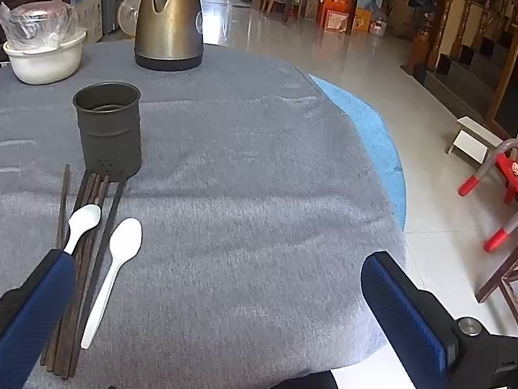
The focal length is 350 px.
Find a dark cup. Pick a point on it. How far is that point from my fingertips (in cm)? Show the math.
Where the fingertips would meet: pixel (219, 245), depth ≈ 12.9 cm
Dark cup: pixel (105, 106), depth ≈ 38.7 cm
Forward = object depth - fingertip depth = 38.7 - 12.9 = 25.8 cm
Right of the fingertips ≈ -13.1 cm
Down from the fingertips ≈ -8.7 cm
Total distance = √(forward² + right² + down²) = √(25.8² + (-13.1)² + (-8.7)²) = 30.2 cm
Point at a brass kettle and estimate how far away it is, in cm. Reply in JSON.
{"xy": [171, 23], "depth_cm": 66.1}
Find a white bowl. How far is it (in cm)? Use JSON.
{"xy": [37, 68], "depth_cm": 59.5}
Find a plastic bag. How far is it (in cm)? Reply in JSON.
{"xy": [40, 25], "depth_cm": 57.1}
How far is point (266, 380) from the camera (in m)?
0.22
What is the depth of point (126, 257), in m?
0.30
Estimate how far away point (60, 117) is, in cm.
49.6
